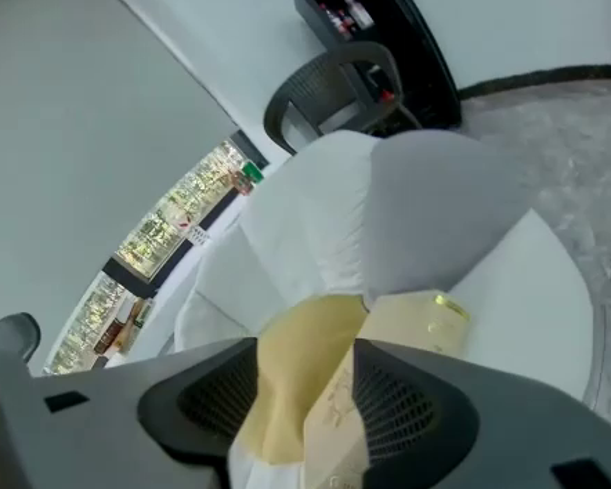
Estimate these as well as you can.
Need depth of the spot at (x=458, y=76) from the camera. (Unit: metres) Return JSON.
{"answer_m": 0.969}
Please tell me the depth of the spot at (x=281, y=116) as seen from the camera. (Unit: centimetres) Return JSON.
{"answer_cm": 82.0}
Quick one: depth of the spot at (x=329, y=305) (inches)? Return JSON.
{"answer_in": 15.7}
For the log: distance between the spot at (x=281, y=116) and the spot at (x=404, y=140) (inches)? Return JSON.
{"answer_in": 27.6}
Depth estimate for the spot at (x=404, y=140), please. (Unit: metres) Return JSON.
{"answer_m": 0.303}
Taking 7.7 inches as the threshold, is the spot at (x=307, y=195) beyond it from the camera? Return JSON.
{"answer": true}
